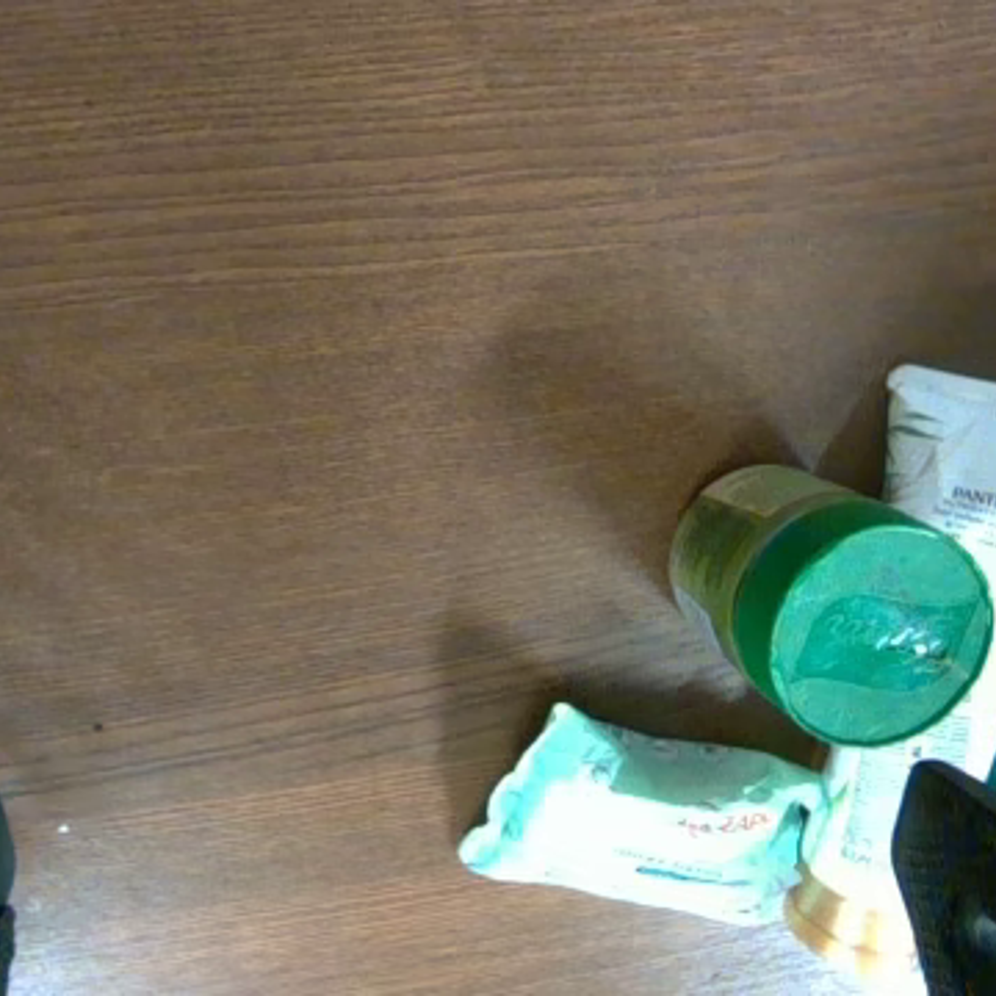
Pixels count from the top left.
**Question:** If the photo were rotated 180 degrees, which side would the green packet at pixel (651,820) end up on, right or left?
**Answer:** left

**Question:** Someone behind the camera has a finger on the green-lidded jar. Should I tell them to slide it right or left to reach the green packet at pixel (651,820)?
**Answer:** left

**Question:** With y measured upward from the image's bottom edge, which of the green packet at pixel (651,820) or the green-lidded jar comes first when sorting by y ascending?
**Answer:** the green packet

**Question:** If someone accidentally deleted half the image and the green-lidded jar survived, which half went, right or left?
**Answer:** left

